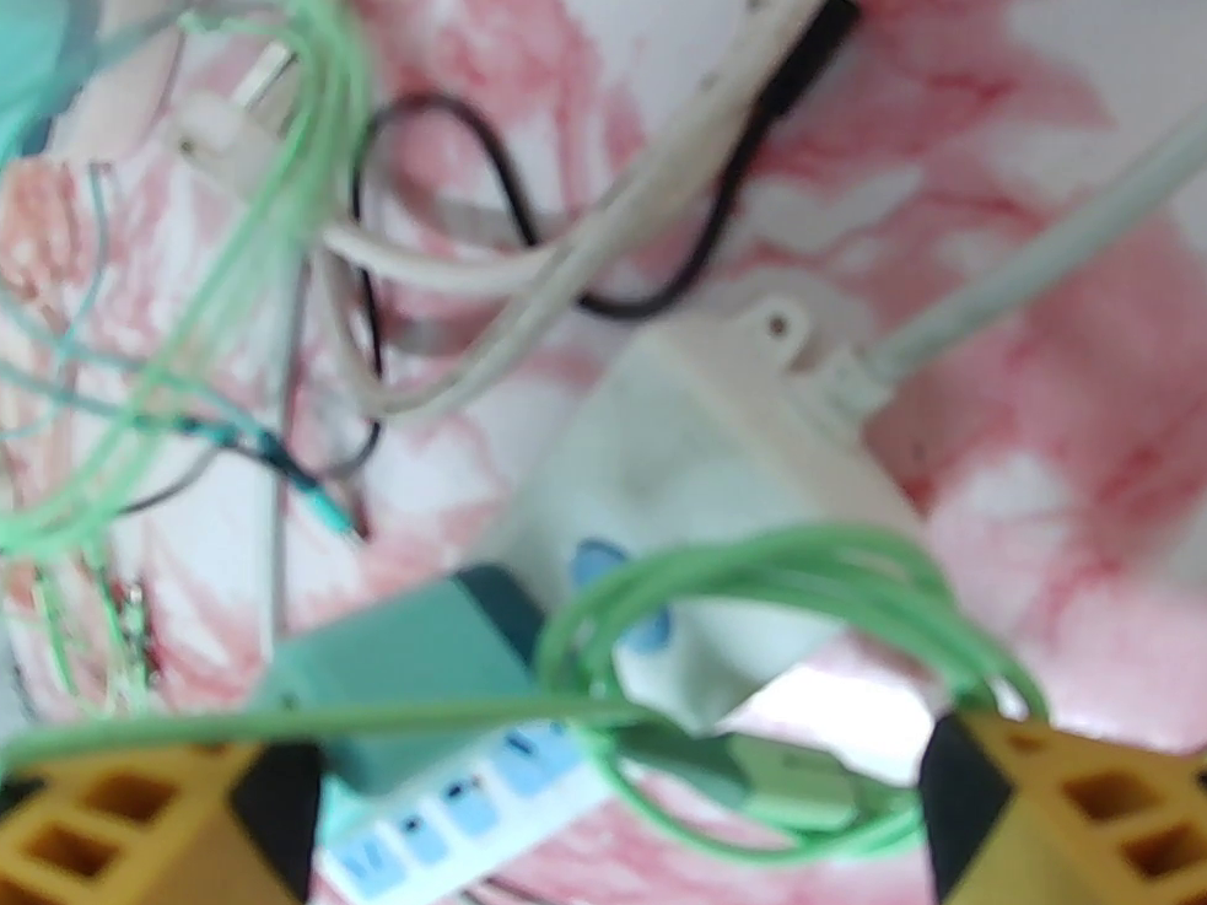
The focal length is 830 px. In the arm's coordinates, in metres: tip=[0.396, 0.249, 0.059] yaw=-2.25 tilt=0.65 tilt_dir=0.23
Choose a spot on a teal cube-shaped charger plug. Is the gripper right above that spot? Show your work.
Teal cube-shaped charger plug: pixel (458, 636)
Where the gripper would land: (680, 741)
Offset right in the picture ≈ -0.036 m
Offset up in the picture ≈ 0.008 m
Picture right, in the arm's axes = (cos(yaw), sin(yaw)) = (cos(-2.25), sin(-2.25)) = (-0.628, -0.778)
Picture up, in the arm's axes = (-sin(yaw), cos(yaw)) = (0.778, -0.628)
Move = offset right · picture right + offset up · picture up = -0.036 · (-0.628, -0.778) + 0.008 · (0.778, -0.628) = (0.029, 0.023) m
Target = tip + move = (0.396, 0.249) + (0.029, 0.023) = (0.425, 0.272) m
Distance to move = √(0.029² + 0.023²) = 0.037 m
Lined up (within 0.02 m)? 0.037 ≥ 0.02, so no
